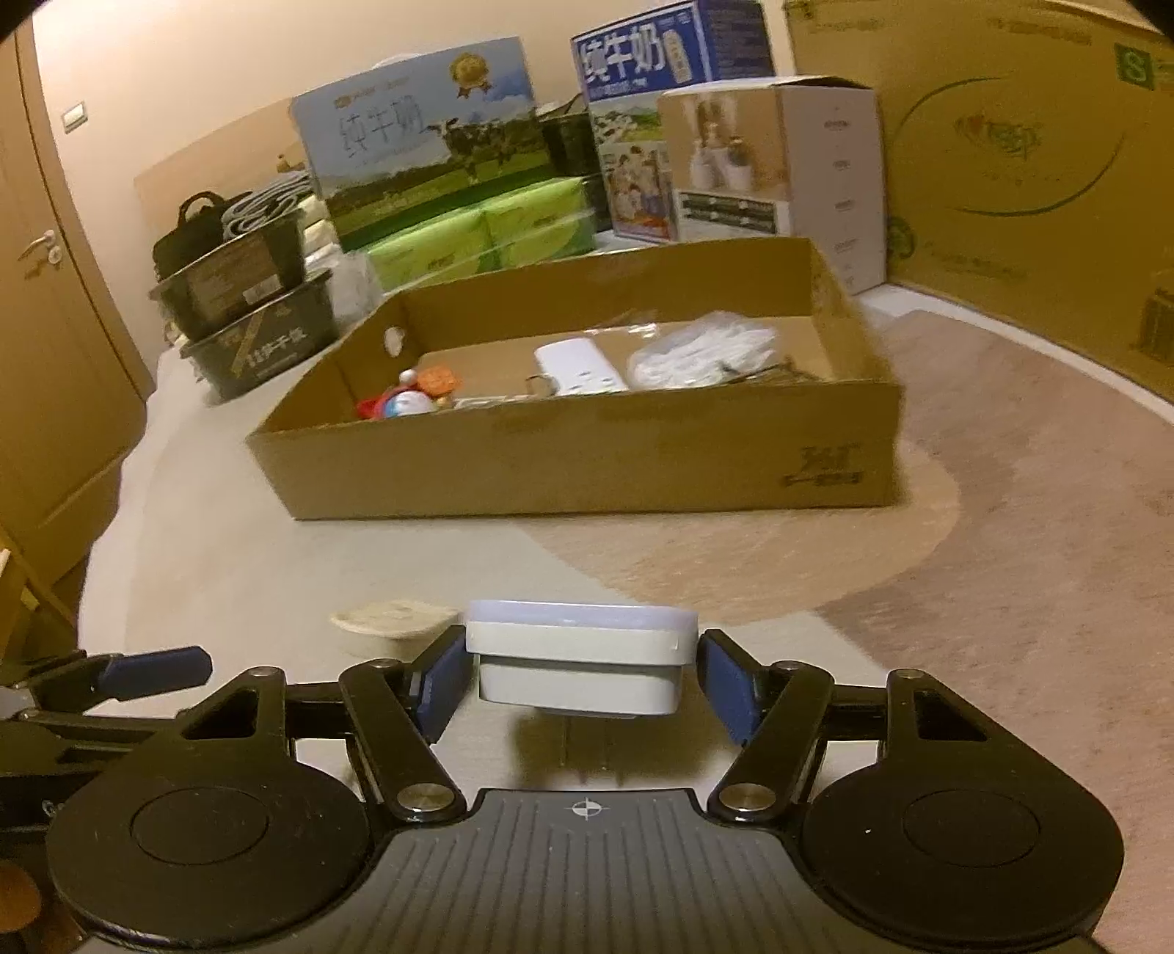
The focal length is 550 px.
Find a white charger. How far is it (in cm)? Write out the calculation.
Location: (580, 367)
Edge pixels: (542, 375), (609, 362)
Size in the image = sqrt((609 - 542)^2 + (375 - 362)^2) = 68 px
Real size: about 4.2 cm
Distance = focal length * real size / size in the image = 550 * 4.2 / 68 = 34.0 cm
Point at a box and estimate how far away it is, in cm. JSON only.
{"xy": [588, 462], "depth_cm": 23.3}
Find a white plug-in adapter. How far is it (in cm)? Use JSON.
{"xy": [580, 657], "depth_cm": 11.9}
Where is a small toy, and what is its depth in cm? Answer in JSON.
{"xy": [408, 400], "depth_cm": 29.0}
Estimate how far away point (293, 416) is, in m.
0.30
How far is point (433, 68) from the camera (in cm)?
43.7
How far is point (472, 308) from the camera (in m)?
0.41
